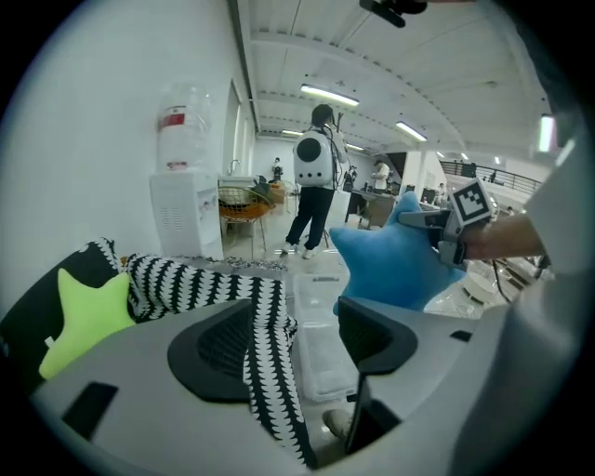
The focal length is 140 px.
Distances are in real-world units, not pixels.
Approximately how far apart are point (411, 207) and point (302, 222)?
3.987 feet

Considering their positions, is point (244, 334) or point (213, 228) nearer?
point (244, 334)

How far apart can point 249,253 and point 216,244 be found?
0.657 metres

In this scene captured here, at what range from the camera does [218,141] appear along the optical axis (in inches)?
53.89

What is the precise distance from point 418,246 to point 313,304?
31.34 inches

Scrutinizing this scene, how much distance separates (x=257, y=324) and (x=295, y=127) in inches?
236.93

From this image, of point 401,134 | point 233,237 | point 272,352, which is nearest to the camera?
point 272,352

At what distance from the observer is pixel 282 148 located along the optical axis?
5.098 metres

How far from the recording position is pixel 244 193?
1.004m

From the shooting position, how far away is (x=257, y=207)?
1083mm

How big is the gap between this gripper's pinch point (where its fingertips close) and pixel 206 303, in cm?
39.7

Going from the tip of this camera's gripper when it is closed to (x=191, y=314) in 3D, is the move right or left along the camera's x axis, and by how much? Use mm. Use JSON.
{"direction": "left", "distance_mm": 61}

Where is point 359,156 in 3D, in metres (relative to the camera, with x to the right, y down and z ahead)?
(2.796, -3.509, 5.467)

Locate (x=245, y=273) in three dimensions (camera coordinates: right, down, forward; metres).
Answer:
(-0.154, 0.118, 0.408)

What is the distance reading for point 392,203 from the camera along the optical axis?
2.250 metres

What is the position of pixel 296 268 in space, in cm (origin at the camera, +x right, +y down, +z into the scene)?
(-0.3, 32.4, 135.9)

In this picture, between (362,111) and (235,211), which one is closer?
(235,211)

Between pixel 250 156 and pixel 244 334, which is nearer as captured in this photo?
pixel 244 334

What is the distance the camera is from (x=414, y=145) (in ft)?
11.998

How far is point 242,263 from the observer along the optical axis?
41.7 centimetres

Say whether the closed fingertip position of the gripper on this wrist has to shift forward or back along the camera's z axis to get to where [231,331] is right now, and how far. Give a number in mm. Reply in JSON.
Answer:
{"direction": "back", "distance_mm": 46}

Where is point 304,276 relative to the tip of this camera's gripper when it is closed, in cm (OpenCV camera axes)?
(4.1, 19.8, 72.4)

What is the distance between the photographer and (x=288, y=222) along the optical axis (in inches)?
104.43

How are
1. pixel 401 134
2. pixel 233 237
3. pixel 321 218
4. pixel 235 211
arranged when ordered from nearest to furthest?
pixel 235 211, pixel 321 218, pixel 233 237, pixel 401 134

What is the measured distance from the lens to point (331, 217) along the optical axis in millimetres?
3386

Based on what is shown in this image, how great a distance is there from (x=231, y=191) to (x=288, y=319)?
0.942 metres

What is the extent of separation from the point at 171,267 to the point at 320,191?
1175mm
